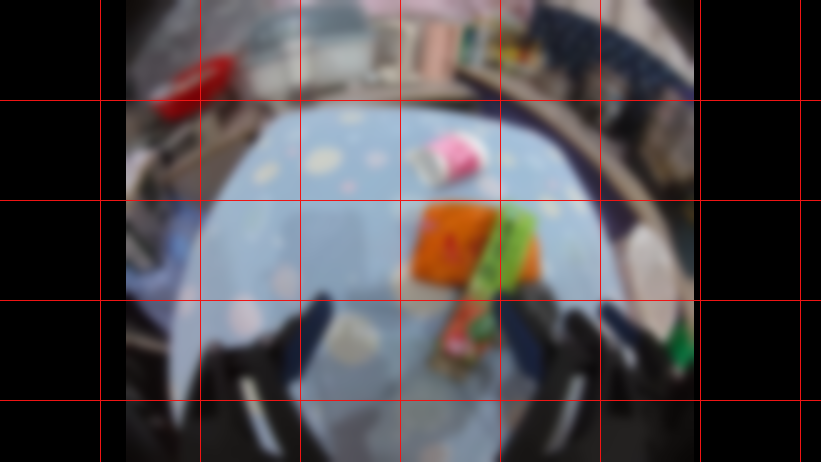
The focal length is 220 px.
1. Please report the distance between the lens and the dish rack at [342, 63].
Close to 45.9cm.
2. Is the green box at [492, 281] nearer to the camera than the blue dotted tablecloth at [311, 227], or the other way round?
It's the green box.
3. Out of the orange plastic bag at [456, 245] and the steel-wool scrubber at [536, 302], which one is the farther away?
The orange plastic bag sits farther back.
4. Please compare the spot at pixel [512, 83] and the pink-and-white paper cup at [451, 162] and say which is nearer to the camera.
The pink-and-white paper cup at [451, 162], by the look of it.
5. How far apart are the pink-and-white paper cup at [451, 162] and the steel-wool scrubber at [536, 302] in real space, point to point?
It's about 18.0cm.
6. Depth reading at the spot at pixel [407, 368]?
It's 16.4cm away.
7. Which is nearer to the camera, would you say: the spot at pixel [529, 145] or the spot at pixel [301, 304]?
That's the spot at pixel [301, 304].
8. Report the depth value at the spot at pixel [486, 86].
Estimated at 63.1cm.
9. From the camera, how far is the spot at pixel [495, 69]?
Estimated at 74.1cm.
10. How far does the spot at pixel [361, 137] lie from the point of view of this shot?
Somewhere near 33.6cm.
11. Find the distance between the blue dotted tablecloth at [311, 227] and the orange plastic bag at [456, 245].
Straight line: 16.1cm.
